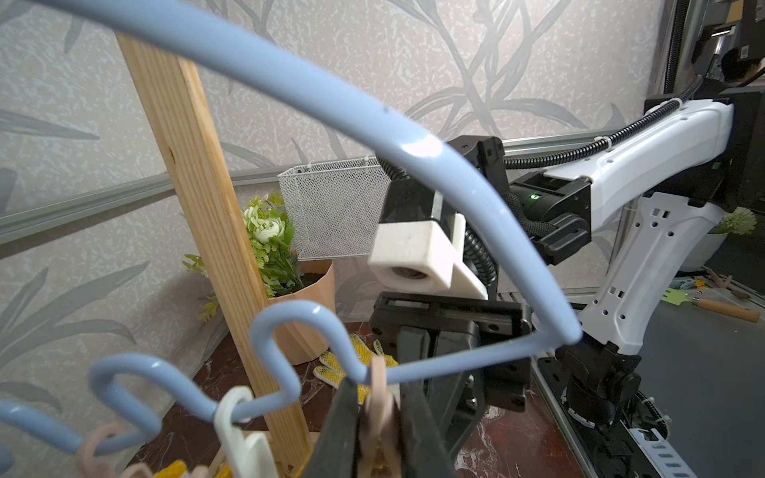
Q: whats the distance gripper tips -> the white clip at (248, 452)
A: 1.8in.
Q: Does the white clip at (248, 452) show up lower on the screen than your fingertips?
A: Yes.
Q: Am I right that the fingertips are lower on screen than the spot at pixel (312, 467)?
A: No.
